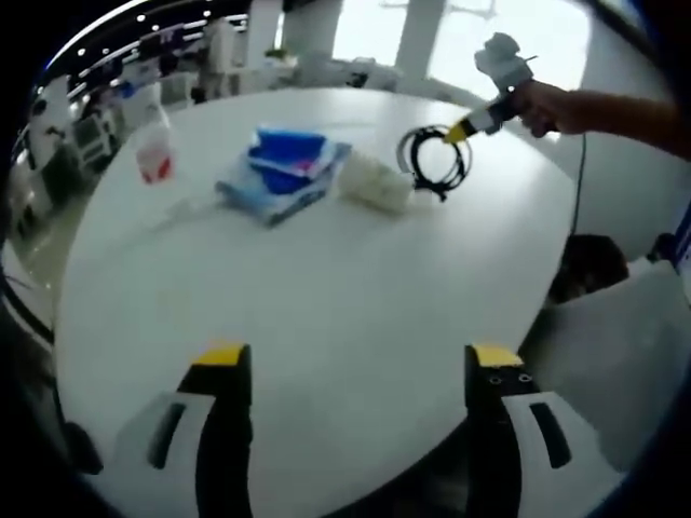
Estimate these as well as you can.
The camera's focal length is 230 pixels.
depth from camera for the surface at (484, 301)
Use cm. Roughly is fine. 23 cm.
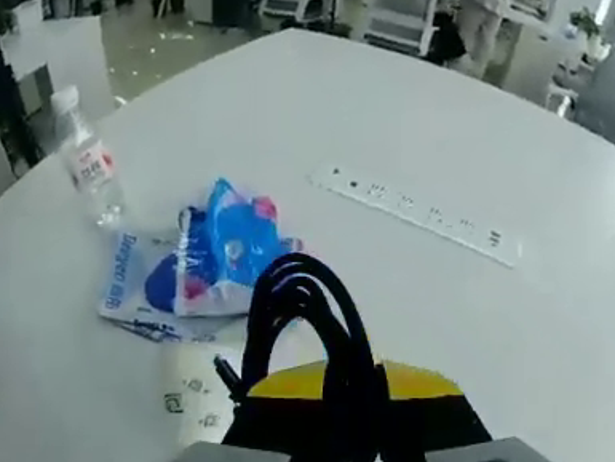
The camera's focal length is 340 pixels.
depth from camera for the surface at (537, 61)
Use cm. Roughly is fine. 196 cm.
